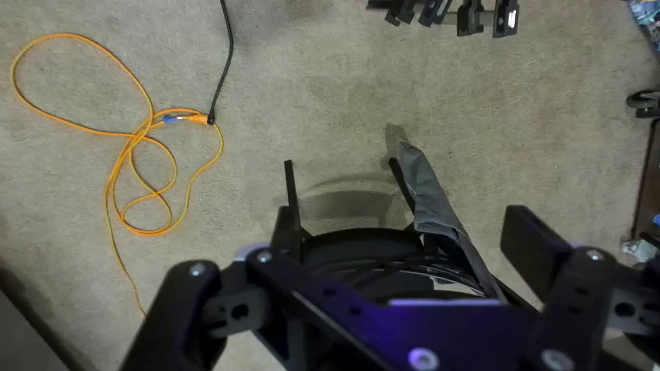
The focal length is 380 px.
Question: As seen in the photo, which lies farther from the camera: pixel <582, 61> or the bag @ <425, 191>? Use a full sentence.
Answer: As for pixel <582, 61> and the bag @ <425, 191>, the farther away is pixel <582, 61>.

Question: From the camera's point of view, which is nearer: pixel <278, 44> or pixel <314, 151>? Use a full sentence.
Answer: Checking pixel <278, 44> against pixel <314, 151>, the one with less depth is pixel <278, 44>.

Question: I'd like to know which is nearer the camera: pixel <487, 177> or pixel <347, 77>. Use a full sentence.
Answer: Of pixel <487, 177> and pixel <347, 77>, the camera is closer to pixel <347, 77>.

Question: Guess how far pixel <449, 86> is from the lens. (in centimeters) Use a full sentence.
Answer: The distance from the camera to pixel <449, 86> comes out to 136 cm.

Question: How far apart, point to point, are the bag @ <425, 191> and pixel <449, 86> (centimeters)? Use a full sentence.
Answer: distance from the bag @ <425, 191> to pixel <449, 86> is roughly 60 cm

